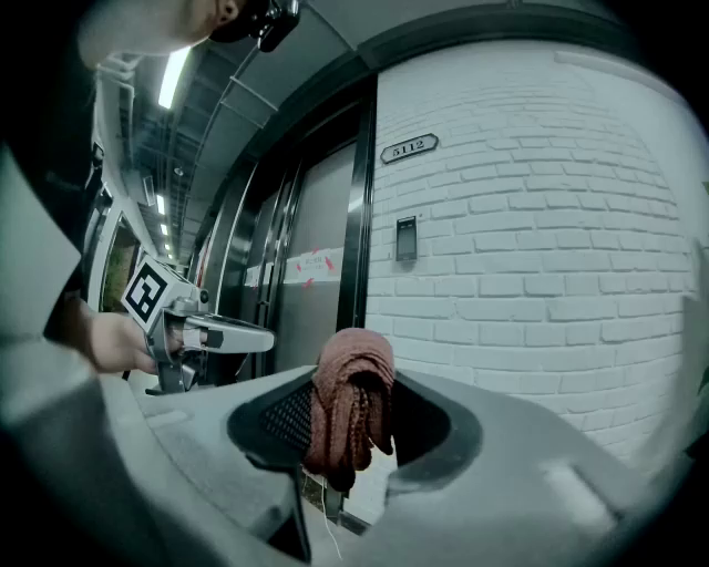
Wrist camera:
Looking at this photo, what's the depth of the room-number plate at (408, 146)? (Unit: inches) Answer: Approximately 23.9 inches.
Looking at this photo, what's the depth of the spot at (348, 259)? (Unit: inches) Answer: Approximately 24.6 inches.
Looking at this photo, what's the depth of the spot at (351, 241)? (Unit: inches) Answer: Approximately 24.8 inches.
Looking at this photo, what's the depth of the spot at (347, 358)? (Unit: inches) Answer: Approximately 3.2 inches.
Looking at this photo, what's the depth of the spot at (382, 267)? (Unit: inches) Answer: Approximately 23.0 inches.
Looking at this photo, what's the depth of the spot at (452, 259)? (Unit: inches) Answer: Approximately 18.0 inches.
